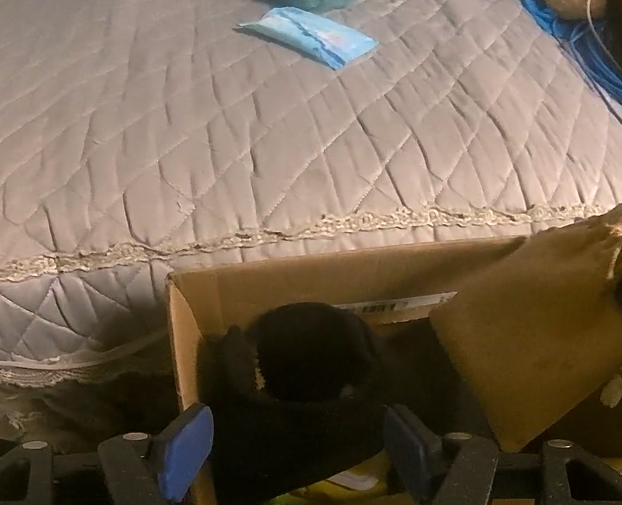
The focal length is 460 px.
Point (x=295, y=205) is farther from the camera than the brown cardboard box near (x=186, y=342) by 82 millimetres.
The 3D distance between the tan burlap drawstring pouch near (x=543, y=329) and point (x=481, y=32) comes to 481 millimetres.
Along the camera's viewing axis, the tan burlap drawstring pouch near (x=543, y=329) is 201 millimetres out.
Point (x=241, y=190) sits 309 millimetres from the camera.
